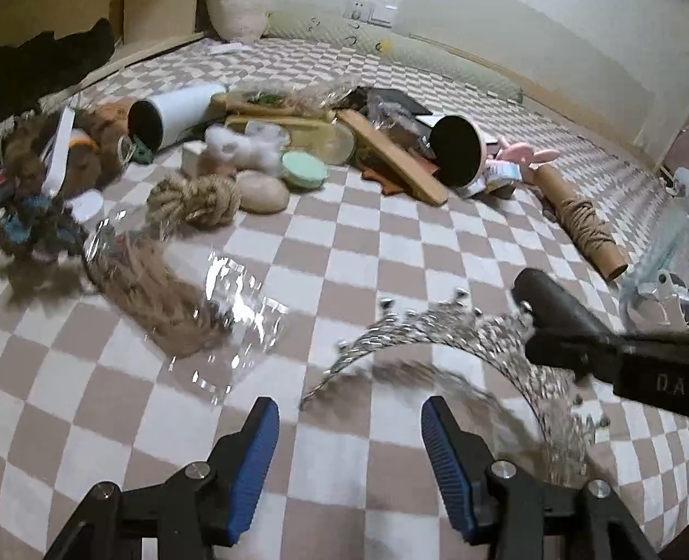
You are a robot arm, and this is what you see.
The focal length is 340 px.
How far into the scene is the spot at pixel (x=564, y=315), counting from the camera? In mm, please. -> 234 millimetres.
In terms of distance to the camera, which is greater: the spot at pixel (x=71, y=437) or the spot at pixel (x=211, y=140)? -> The spot at pixel (x=211, y=140).
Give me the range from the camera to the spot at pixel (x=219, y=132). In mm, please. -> 275 millimetres.
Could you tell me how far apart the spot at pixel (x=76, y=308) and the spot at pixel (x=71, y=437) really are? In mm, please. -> 87 millimetres.
